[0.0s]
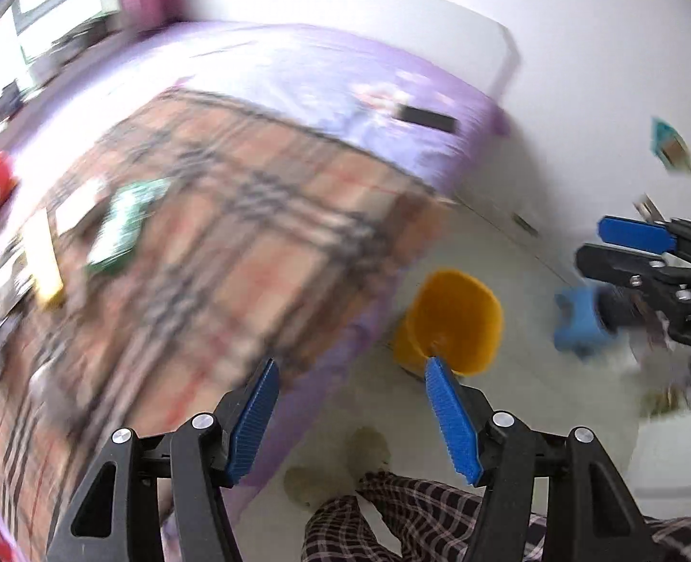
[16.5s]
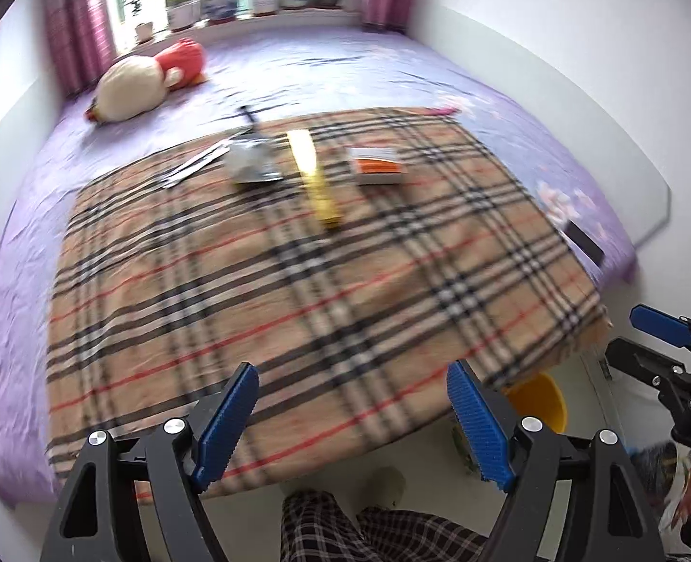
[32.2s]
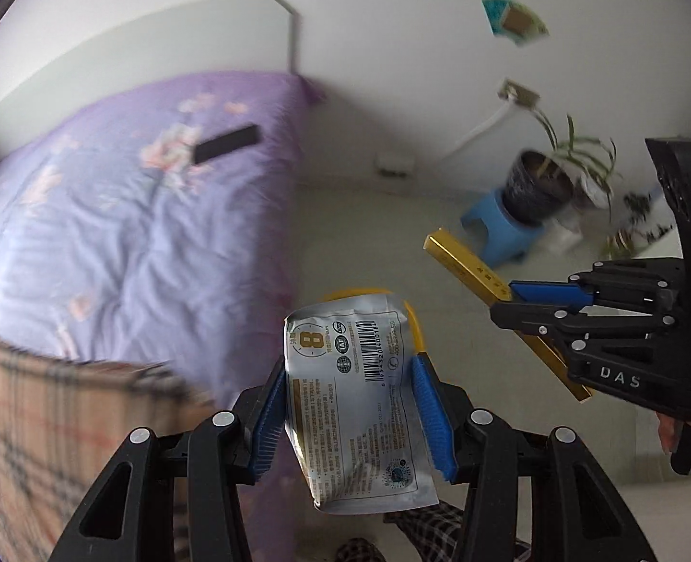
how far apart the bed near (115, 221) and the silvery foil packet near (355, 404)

I get 25.3 inches.

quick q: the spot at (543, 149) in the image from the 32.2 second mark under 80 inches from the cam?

Yes

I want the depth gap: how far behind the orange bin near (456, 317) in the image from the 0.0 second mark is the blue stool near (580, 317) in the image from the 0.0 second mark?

Something like 6.5 inches.

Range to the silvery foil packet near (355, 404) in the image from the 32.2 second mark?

I'd estimate 4.3 inches.

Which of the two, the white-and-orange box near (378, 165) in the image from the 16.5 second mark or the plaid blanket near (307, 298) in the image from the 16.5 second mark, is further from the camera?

The white-and-orange box is the more distant one.

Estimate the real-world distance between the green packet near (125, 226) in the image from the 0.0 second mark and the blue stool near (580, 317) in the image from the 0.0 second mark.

52.3 inches or so.

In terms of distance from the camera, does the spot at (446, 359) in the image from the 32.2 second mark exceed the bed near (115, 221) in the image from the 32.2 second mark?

Yes

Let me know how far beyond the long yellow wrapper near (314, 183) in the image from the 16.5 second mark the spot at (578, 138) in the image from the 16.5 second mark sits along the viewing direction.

About 20.7 inches further away.

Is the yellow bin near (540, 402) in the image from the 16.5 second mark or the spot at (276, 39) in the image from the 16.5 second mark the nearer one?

The nearer one is the yellow bin near (540, 402) in the image from the 16.5 second mark.

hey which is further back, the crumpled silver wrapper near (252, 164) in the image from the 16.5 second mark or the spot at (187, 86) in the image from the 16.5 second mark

I'd go with the spot at (187, 86) in the image from the 16.5 second mark.

